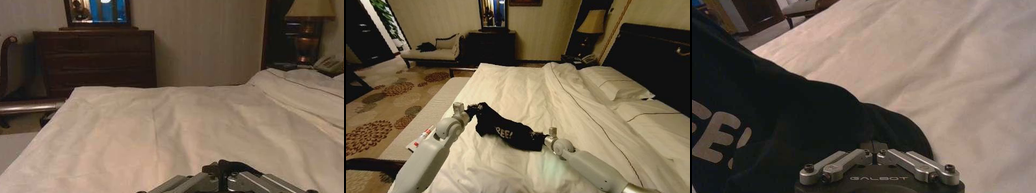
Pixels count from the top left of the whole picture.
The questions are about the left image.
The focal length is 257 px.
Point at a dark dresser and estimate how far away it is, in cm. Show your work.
Position in the image: (93, 58)
Opposite edges: (39, 64), (154, 59)
Size in pixels = sqrt((154 - 39)^2 + (64 - 59)^2) = 115 px
Real size: about 111.8 cm
Depth = focal length * real size / size in pixels = 257 * 111.8 / 115 = 249.8 cm
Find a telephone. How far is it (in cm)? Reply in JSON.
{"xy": [328, 66], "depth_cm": 206.1}
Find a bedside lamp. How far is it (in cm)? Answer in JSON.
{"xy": [311, 3], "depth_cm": 211.9}
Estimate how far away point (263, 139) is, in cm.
83.1
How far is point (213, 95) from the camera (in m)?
1.335
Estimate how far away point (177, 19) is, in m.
3.142
